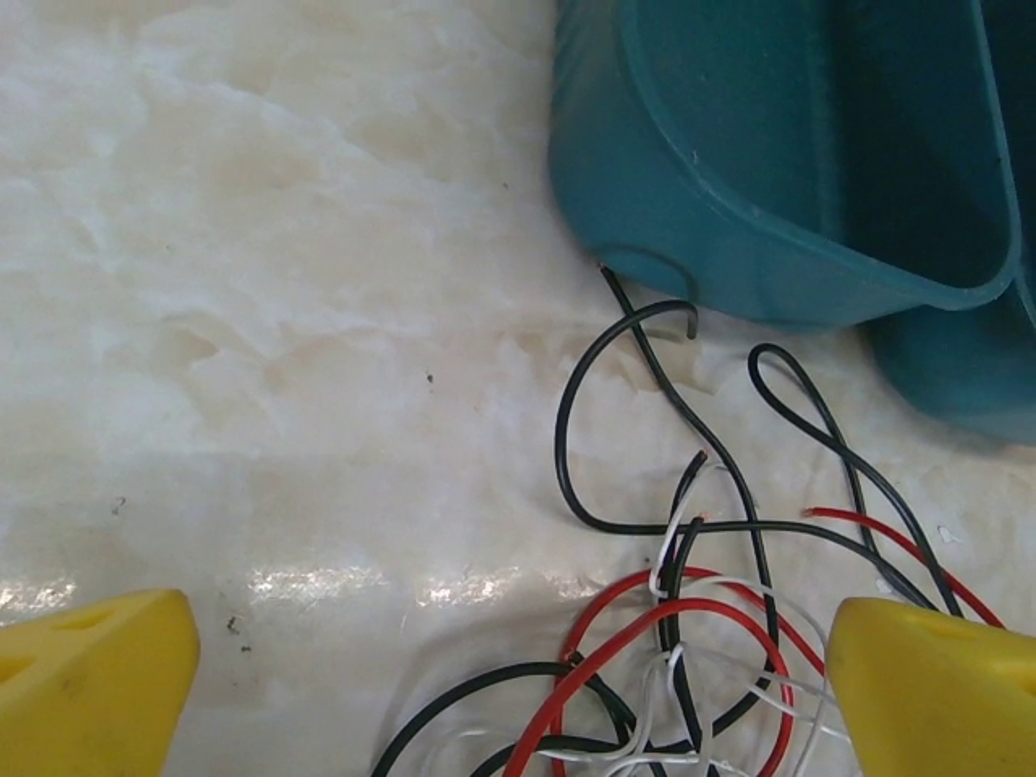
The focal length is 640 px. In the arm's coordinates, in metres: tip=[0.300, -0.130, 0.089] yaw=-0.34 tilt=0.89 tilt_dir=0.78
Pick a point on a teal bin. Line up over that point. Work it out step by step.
Teal bin: pixel (782, 162)
Going straight down, the gripper lands at: (365, 614)
Error right in the picture ≈ 0.163 m
Error up in the picture ≈ 0.184 m
Picture right, in the arm's axes = (cos(yaw), sin(yaw)) = (cos(-0.34), sin(-0.34)) = (0.943, -0.333)
Picture up, in the arm's axes = (-sin(yaw), cos(yaw)) = (0.333, 0.943)
Move = error right × picture right + error up × picture up = 0.163 × (0.943, -0.333) + 0.184 × (0.333, 0.943) = (0.215, 0.119) m
New position = tip + move = (0.300, -0.130) + (0.215, 0.119) = (0.515, -0.011) m
Length of the move = √(0.215² + 0.119²) = 0.246 m
Lined up before moving (within 0.02 m)? 0.246 ≥ 0.02, so no
